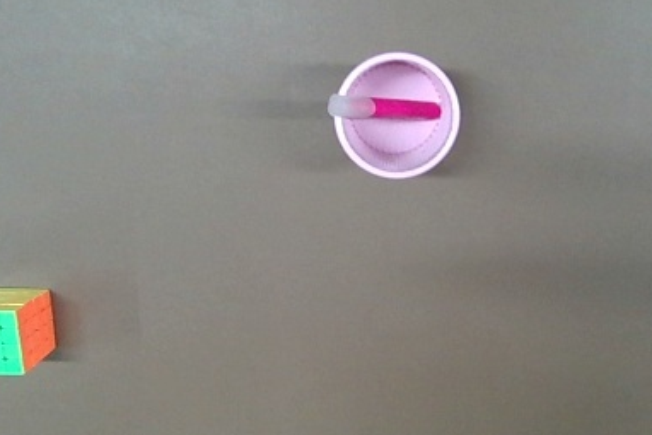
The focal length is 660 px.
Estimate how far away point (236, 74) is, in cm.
56.4
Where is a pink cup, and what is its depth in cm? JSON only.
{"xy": [395, 144], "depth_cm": 57.2}
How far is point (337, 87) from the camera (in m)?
0.566
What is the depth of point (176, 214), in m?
0.594
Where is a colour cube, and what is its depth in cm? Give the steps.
Pixel: (4, 326)
Endpoints: (1, 289), (1, 374)
Size in pixels = 374 - 289 = 85 px
True size ≈ 7.8 cm
Depth = focal length * true size / size in pixels = 660 * 7.8 / 85 = 60.6 cm
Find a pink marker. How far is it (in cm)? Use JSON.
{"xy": [352, 108], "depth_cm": 46.7}
